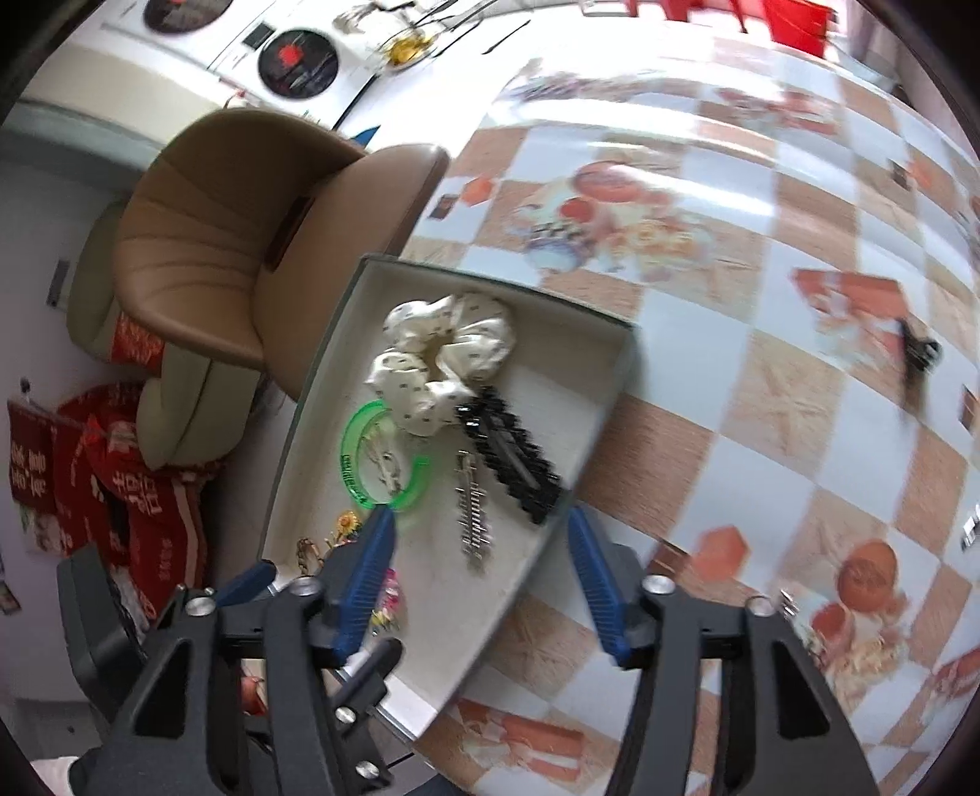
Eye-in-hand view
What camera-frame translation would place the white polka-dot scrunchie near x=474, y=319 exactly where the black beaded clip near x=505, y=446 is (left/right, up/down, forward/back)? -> right by 0.7 in, down by 3.0 in, back by 0.9 in
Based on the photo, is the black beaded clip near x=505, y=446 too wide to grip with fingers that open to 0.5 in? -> yes
